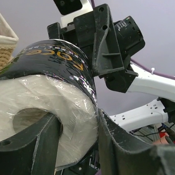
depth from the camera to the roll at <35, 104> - 11.5 cm
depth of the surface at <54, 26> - 25.7 cm
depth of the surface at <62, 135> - 12.9 cm
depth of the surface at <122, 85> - 36.5 cm
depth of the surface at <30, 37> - 73.3 cm
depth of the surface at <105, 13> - 22.8 cm
